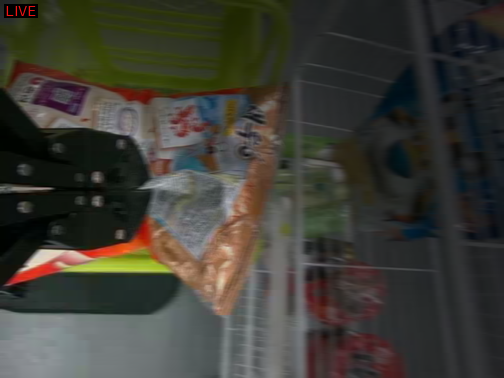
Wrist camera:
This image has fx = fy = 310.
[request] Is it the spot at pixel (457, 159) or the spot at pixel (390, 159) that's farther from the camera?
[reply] spot at pixel (390, 159)
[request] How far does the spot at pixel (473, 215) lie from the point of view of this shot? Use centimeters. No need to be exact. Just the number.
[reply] 35
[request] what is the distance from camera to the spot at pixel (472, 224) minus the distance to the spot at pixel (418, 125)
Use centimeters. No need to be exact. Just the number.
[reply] -6
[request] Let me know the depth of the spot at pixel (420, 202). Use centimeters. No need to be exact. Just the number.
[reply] 40
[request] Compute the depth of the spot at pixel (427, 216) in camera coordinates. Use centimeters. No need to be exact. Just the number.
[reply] 40
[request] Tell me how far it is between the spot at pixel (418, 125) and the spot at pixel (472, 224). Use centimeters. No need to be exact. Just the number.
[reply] 14
